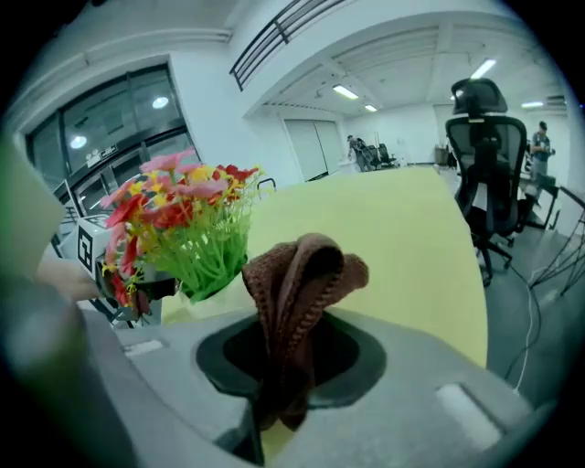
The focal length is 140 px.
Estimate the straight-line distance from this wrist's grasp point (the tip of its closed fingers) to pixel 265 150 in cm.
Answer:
366.7

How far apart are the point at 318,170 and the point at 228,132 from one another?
3.299 m

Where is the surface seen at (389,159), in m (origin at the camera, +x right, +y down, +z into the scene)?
(4.103, -3.229, 4.793)

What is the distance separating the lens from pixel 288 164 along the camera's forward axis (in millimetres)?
3561

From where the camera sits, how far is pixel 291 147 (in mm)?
3523

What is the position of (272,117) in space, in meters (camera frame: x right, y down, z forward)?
(-0.558, -3.059, 2.939)

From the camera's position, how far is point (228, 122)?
228.3cm

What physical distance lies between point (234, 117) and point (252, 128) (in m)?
0.491

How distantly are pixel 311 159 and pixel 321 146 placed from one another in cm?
85.4

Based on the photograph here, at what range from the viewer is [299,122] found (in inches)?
146.42

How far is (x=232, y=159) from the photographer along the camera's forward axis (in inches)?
100.38

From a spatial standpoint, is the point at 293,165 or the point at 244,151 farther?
the point at 293,165

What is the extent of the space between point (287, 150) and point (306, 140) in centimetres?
118.8

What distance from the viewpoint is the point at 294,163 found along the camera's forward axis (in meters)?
3.696

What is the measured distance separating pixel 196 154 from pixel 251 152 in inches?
47.75

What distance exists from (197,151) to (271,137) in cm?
181.8

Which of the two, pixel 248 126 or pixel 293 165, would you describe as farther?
pixel 293 165

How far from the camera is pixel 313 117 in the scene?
3877 mm

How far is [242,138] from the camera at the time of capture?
258.2 centimetres

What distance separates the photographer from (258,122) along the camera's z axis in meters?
2.725

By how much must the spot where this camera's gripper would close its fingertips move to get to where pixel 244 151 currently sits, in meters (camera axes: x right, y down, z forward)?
(-1.091, -1.896, 2.574)

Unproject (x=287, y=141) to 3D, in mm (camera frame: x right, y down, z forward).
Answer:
(-188, -2599, 3404)
